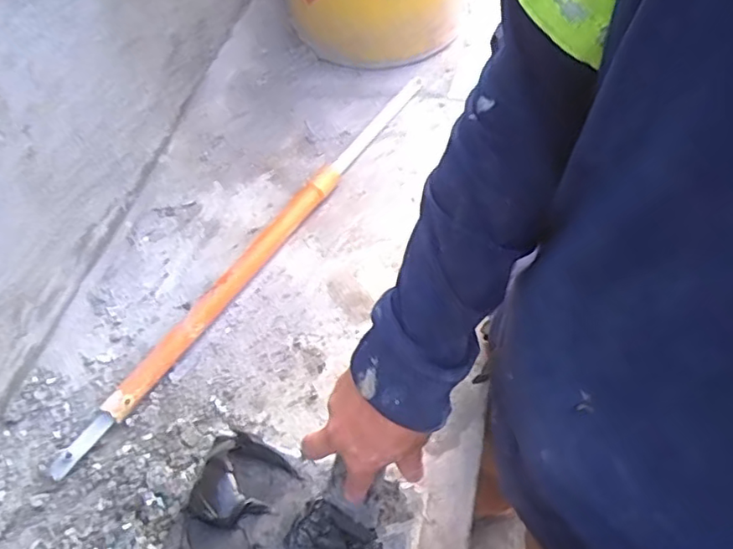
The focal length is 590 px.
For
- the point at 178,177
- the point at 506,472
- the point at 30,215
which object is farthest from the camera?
the point at 178,177

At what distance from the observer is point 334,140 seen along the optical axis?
0.78m

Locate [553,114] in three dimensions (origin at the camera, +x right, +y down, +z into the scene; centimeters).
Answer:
(10.7, -9.2, 34.0)

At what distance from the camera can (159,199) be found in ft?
2.40

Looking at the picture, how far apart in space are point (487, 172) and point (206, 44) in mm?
610

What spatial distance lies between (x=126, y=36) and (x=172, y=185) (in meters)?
0.18

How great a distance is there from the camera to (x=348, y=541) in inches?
19.12

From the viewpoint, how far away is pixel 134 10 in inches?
26.53

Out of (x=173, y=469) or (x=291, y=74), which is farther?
(x=291, y=74)

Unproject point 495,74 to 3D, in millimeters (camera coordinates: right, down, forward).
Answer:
(77, -119, 354)

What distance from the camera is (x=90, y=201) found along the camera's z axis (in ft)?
2.13

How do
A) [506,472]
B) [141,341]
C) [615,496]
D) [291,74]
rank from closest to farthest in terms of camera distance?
[615,496] → [506,472] → [141,341] → [291,74]

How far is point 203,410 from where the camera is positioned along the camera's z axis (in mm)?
590

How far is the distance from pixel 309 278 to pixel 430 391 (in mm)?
310

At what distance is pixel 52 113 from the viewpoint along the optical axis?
576 mm

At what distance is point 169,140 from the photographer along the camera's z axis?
2.523 ft

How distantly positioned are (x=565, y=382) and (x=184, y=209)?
0.54 meters

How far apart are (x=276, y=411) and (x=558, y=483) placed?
0.994ft

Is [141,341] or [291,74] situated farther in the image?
[291,74]

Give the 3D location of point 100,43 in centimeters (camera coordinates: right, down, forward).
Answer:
(-28.0, -24.2, 62.5)

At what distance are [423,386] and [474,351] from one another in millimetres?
41

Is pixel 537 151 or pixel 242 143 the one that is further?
pixel 242 143

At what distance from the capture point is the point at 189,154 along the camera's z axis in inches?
30.50
